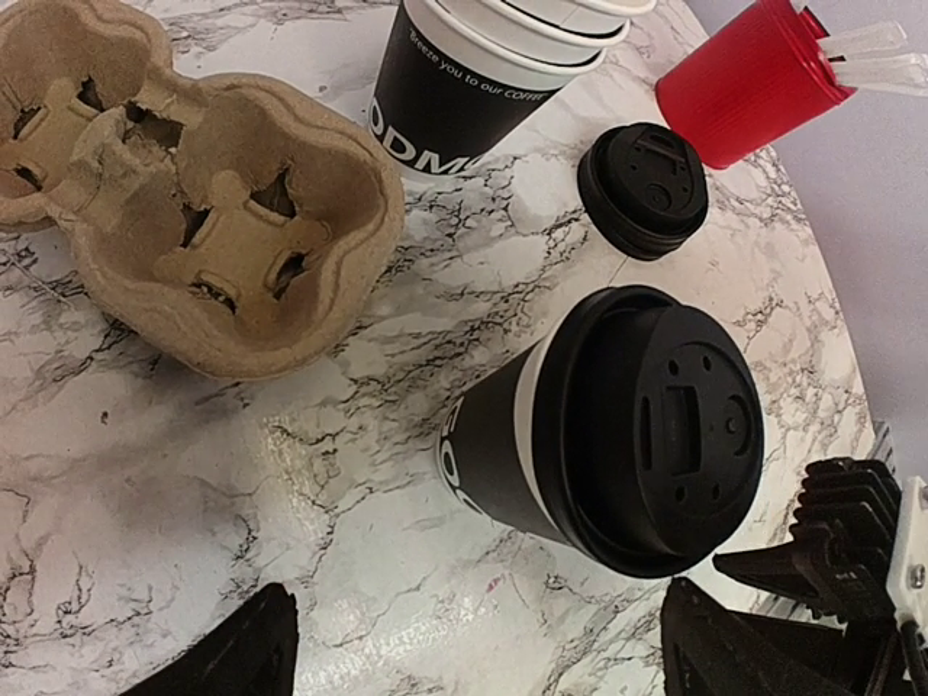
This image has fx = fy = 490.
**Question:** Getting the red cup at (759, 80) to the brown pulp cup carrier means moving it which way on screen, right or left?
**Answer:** left

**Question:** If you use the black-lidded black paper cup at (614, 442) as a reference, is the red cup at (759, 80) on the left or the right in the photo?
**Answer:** right

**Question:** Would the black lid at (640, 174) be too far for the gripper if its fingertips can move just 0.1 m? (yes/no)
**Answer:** Yes

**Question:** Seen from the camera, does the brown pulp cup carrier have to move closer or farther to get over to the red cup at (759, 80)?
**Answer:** farther

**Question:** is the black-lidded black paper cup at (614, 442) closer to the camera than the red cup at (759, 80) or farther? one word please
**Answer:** closer

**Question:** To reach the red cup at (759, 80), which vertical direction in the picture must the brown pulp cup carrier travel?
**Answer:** up

